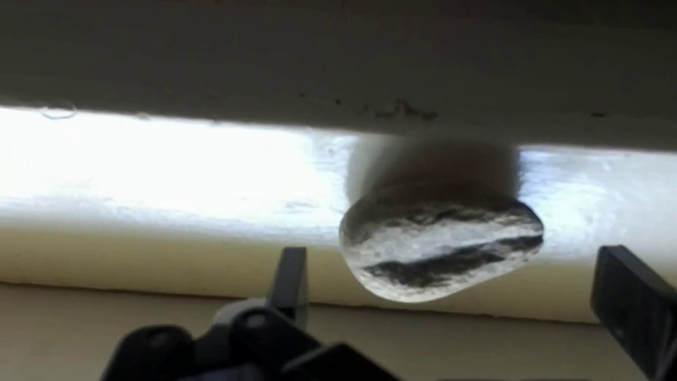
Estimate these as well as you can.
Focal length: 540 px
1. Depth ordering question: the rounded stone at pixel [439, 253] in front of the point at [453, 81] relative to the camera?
Yes.
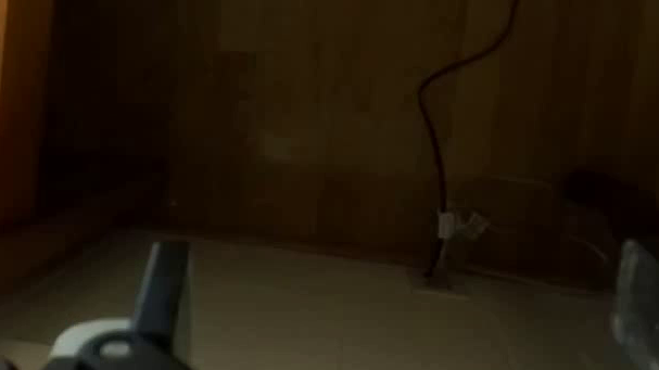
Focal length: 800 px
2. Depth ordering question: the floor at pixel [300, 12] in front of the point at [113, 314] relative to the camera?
No.
